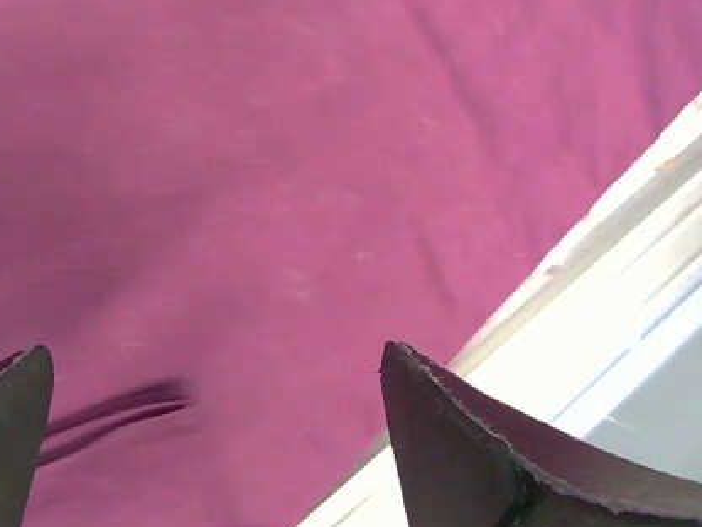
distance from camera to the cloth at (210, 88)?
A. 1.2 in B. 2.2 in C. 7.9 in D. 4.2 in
C

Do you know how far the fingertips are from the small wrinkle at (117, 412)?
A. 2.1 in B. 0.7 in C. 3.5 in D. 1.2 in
C

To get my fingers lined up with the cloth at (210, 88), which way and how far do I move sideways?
0.2 in to the left.

